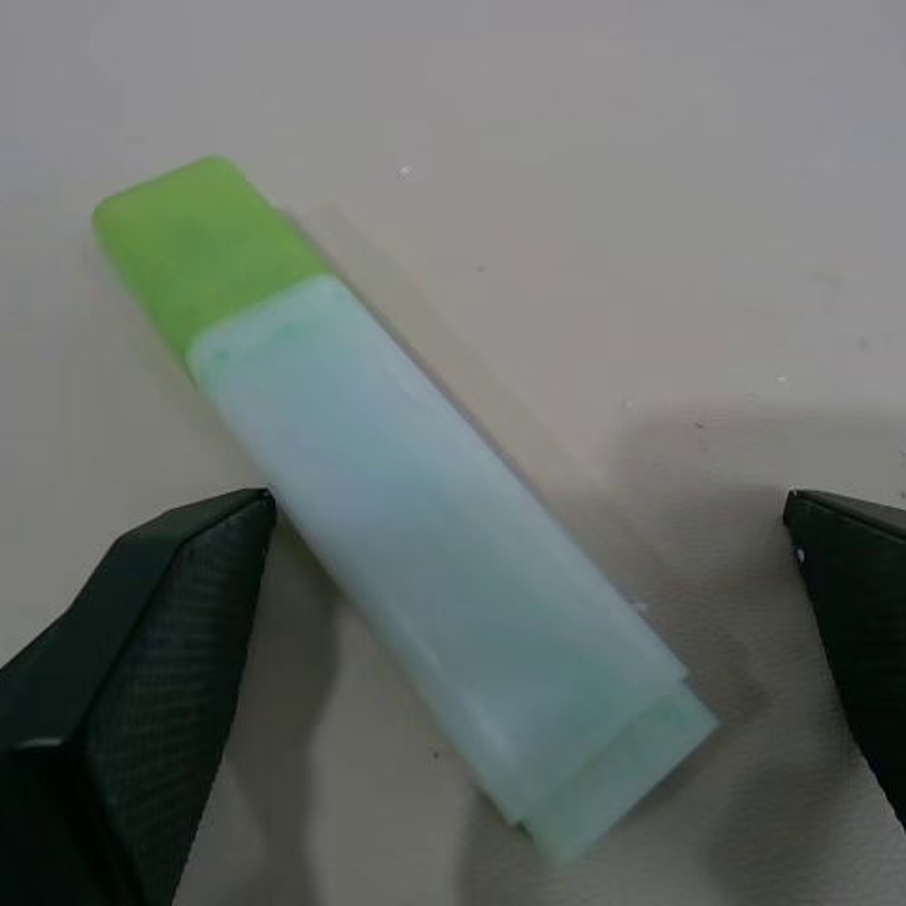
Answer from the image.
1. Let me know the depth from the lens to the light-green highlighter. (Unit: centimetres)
8.8 cm.
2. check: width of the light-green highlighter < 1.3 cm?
No.
